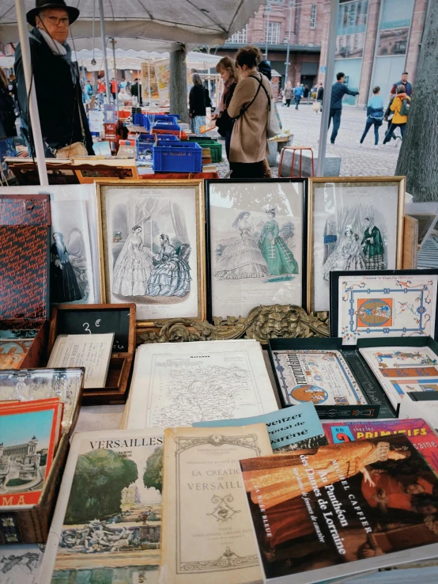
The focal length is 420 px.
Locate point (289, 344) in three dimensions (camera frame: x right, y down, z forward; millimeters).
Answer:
(221, 164, 1313)

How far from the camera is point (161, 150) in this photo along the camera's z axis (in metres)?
2.53

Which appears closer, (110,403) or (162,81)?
(110,403)

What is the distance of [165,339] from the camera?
4.39 ft

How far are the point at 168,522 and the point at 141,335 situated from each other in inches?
26.8

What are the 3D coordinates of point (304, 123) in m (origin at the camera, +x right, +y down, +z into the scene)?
(2.68, -5.25, 13.12)

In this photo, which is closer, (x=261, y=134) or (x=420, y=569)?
(x=420, y=569)

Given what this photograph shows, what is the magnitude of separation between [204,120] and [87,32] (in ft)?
12.9

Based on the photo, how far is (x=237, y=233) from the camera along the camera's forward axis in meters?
1.37

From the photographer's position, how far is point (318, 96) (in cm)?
1705

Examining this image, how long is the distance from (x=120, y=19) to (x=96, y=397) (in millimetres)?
4770

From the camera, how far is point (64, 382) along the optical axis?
1023 mm

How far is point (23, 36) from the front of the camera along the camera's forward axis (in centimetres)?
127

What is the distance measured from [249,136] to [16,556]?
10.3 feet

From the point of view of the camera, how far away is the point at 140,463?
0.87 m

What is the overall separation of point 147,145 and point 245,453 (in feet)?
9.78

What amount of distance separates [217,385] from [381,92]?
20189 mm

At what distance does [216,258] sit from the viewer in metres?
1.38

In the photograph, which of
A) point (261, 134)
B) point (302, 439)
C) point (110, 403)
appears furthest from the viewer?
point (261, 134)

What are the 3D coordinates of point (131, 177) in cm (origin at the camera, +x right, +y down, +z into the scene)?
(-34, -45, 165)

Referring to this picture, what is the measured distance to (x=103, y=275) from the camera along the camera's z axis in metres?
1.35

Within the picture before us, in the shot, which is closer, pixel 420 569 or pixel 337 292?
pixel 420 569

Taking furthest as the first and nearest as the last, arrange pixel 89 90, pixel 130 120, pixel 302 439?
1. pixel 89 90
2. pixel 130 120
3. pixel 302 439
